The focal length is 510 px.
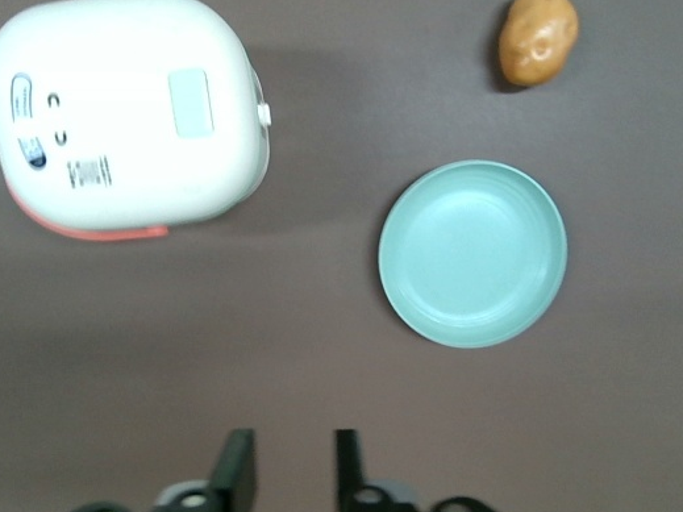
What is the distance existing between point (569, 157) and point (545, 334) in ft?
0.646

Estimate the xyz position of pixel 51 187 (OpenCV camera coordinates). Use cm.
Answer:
(-20.5, -4.8, 35.3)

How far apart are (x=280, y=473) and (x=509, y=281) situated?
34.4 centimetres

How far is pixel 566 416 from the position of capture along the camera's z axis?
23.24 inches

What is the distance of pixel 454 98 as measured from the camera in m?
0.531

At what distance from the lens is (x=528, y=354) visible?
576 mm

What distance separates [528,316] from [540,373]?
8.0 cm

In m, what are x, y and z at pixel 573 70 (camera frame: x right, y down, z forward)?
(0.239, -0.192, 0.531)

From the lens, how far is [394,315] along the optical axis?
1.848ft

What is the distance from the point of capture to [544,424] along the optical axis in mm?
591

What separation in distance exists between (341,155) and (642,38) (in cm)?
33.2

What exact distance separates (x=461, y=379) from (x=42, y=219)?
44.7 cm

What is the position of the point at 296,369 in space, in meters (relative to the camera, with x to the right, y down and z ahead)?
(-0.051, 0.128, 0.569)

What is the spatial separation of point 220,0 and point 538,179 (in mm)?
377

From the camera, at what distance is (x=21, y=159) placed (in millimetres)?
349

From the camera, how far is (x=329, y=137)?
1.747ft

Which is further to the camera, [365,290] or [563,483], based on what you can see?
[563,483]

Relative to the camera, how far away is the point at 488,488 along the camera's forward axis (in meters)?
0.601

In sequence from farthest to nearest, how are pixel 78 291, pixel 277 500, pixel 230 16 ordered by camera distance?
pixel 277 500, pixel 78 291, pixel 230 16

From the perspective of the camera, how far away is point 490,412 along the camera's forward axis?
586 mm

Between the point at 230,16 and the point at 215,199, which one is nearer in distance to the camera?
the point at 215,199

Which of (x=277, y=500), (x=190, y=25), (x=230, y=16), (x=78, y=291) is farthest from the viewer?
(x=277, y=500)

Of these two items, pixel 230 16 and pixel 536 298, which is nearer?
pixel 230 16
